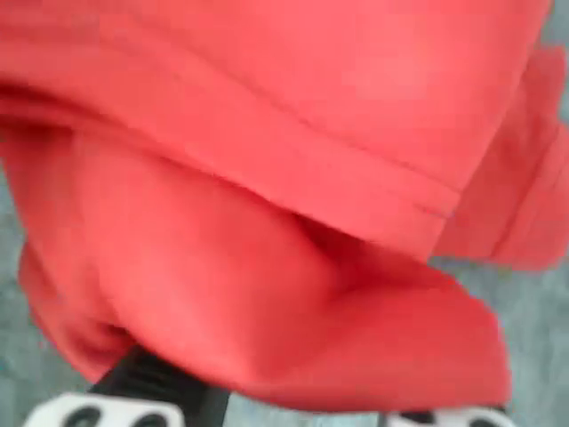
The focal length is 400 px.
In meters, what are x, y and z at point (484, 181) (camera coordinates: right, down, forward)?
(0.059, -0.010, 0.124)

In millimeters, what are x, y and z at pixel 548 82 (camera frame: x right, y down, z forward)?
(77, -40, 122)

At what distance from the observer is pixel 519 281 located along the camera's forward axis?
0.138m

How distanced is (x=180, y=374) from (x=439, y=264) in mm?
88

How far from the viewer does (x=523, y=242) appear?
0.129m

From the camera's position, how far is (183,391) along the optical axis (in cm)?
8.2

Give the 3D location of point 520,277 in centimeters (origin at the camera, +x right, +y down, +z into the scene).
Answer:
(7.8, 2.2, 13.8)

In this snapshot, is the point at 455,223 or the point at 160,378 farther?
the point at 455,223

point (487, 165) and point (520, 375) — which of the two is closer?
point (487, 165)

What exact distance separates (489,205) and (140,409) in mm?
109

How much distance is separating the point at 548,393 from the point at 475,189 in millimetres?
87

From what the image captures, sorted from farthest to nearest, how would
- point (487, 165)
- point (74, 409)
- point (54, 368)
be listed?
point (54, 368)
point (487, 165)
point (74, 409)

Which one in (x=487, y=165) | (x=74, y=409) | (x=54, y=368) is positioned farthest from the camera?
(x=54, y=368)

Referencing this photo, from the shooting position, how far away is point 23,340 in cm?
14.4

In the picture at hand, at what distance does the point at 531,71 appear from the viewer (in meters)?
0.119

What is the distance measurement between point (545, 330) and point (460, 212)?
59 millimetres

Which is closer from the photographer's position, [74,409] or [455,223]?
[74,409]

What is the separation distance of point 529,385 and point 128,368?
14.1cm

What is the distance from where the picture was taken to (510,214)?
125mm

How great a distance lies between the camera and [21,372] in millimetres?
147

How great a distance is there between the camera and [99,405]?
0.236 ft

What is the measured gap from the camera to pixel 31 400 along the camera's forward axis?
0.150 m
